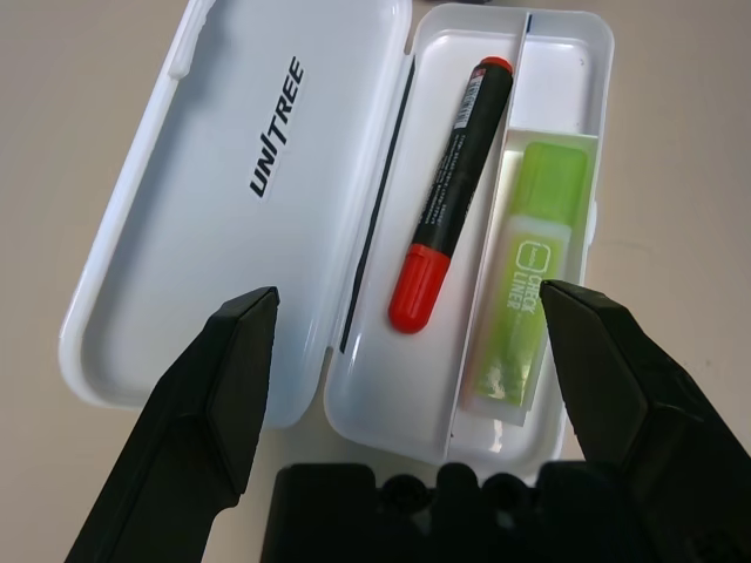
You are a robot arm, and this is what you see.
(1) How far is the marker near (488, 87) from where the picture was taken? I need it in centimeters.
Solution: 19
